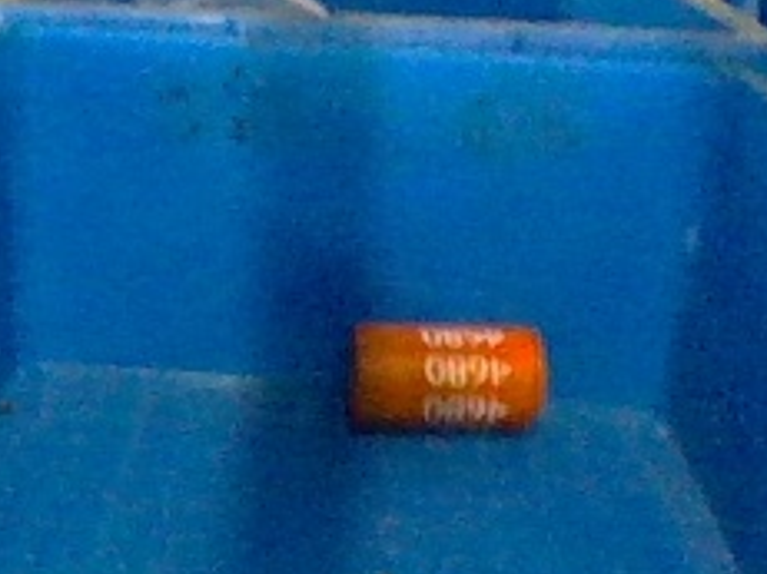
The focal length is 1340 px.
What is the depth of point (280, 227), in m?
0.570
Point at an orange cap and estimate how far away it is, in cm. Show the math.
Location: (423, 376)
Edges: (354, 376), (546, 381)
Size in pixels = √((546 − 354)² + (381 − 376)²) = 192 px
Physical size ≈ 7.9 cm
Depth = focal length × physical size ÷ size in pixels = 1340 × 7.9 ÷ 192 = 55.1 cm
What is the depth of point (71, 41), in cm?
55.2
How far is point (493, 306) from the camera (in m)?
0.574
